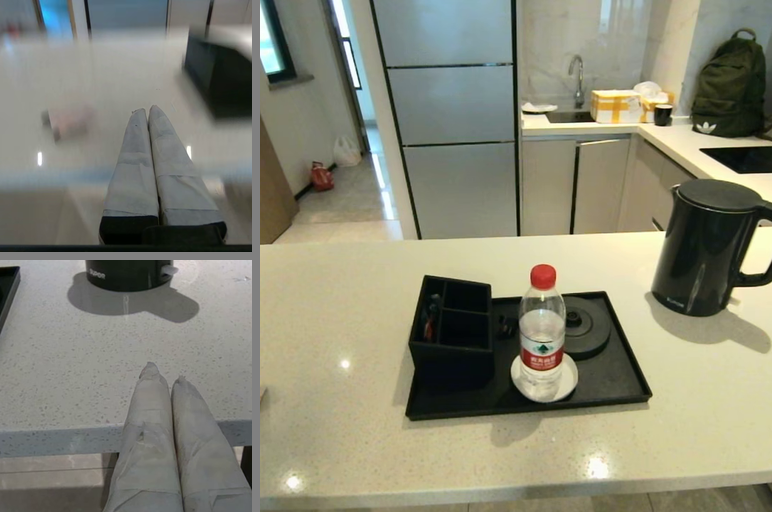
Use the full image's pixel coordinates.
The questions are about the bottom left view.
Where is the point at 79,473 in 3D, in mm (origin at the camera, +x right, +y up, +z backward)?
(-167, -316, -1283)

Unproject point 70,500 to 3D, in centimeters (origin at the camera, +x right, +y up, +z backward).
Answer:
(-18.8, -39.0, -120.0)

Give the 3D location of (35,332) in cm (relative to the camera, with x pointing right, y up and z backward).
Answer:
(-11.1, 6.4, -44.8)

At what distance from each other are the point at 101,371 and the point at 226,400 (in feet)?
0.437

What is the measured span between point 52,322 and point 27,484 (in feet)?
3.059

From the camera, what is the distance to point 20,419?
33.1cm

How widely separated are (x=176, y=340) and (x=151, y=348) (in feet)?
0.113

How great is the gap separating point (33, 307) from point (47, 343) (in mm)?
96

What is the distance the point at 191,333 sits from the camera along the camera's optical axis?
0.431 metres

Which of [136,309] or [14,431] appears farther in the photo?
[136,309]

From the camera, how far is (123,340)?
1.399 ft

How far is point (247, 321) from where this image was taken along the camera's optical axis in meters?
0.448

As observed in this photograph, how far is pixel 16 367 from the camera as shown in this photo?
15.52 inches

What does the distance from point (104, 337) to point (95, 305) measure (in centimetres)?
8.3

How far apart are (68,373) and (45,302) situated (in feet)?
0.563

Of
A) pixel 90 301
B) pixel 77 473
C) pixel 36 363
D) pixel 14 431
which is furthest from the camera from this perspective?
pixel 77 473

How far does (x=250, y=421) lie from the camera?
0.316 meters

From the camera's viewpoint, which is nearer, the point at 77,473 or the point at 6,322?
the point at 6,322

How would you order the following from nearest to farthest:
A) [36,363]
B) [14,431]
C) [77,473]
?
[14,431], [36,363], [77,473]

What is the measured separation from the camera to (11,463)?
4.388 ft

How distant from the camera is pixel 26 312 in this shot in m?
0.490

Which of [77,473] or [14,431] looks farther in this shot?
[77,473]

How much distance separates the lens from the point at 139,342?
42.1 cm
